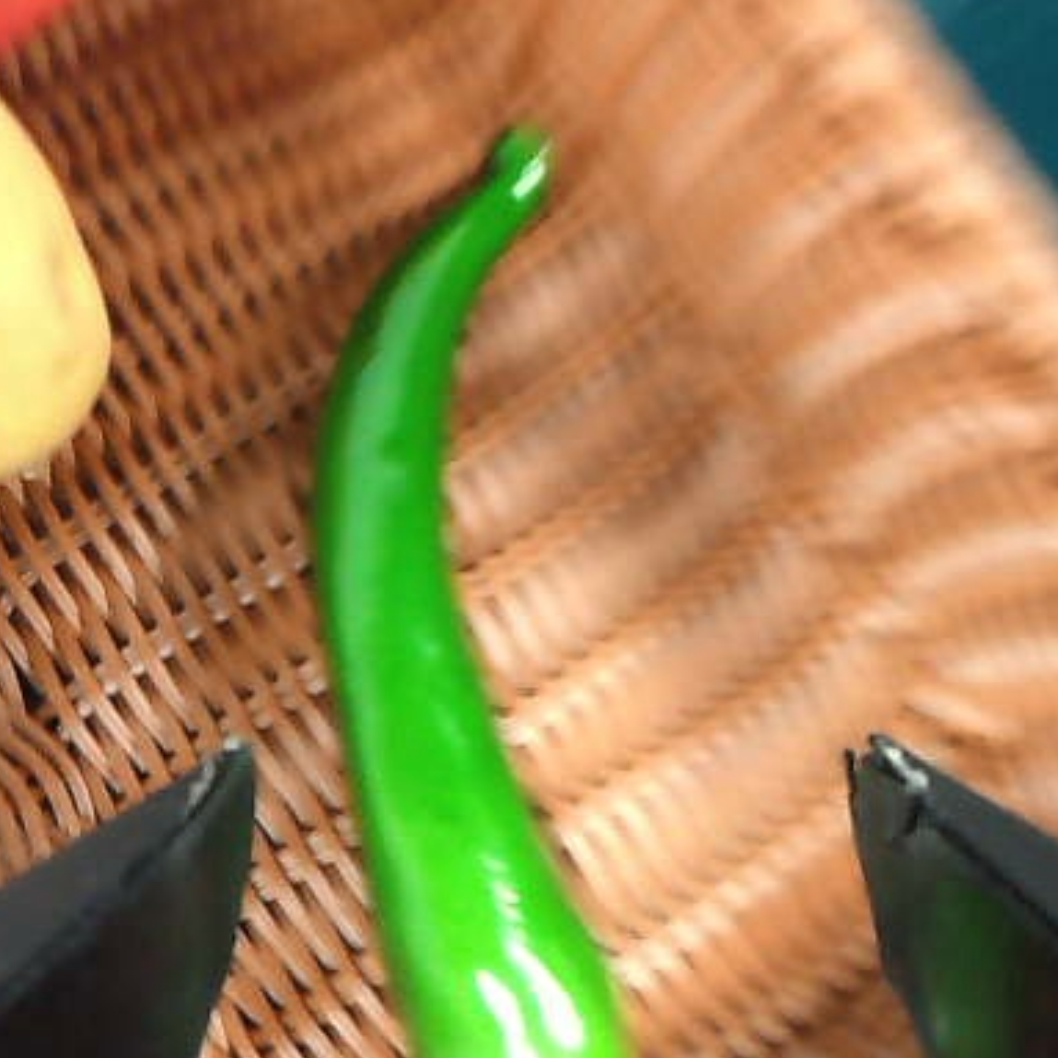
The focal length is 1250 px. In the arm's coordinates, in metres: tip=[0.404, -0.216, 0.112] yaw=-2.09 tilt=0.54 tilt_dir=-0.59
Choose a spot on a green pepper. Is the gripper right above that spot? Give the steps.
Green pepper: at (429, 694)
Spot straight below the gripper: (541, 774)
Error right in the image ≈ -0.017 m
Error up in the image ≈ 0.012 m
Image right, in the arm's axes = (cos(yaw), sin(yaw)) = (cos(-2.09), sin(-2.09)) = (-0.496, -0.868)
Image up, in the arm's axes = (-sin(yaw), cos(yaw)) = (0.868, -0.496)
Move = error right × image right + error up × image up = -0.017 × (-0.496, -0.868) + 0.012 × (0.868, -0.496) = (0.019, 0.009) m
New position = tip + move = (0.404, -0.216) + (0.019, 0.009) = (0.423, -0.207) m
Distance to move = √(0.019² + 0.009²) = 0.021 m
Lined up (within 0.02 m)? 0.021 ≥ 0.02, so no
